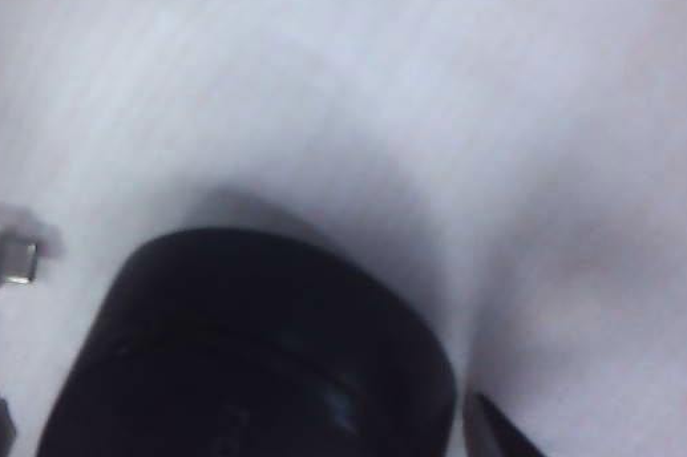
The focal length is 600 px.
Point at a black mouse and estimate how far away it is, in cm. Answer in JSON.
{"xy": [249, 365], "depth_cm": 7.9}
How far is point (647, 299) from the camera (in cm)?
9.3
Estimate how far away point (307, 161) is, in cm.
10.1
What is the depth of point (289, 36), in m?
0.10
